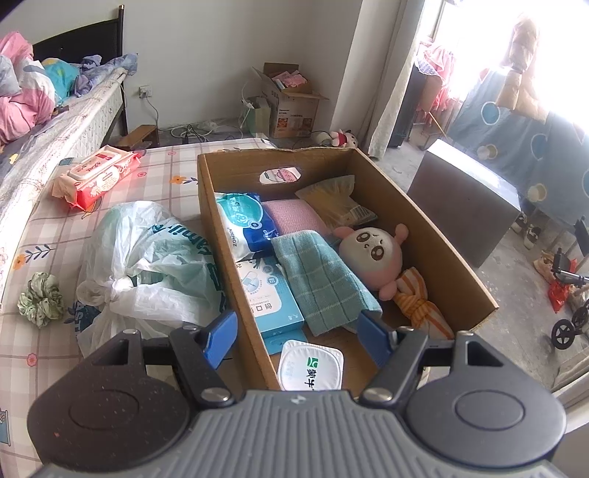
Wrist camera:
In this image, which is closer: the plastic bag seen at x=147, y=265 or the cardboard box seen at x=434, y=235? The plastic bag
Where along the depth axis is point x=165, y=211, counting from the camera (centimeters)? 32.7 cm
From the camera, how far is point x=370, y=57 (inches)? 52.5 in
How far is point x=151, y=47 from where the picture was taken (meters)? 1.256 m
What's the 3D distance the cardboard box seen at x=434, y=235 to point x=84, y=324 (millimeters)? 491 mm
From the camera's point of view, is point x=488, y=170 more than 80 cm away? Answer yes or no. Yes
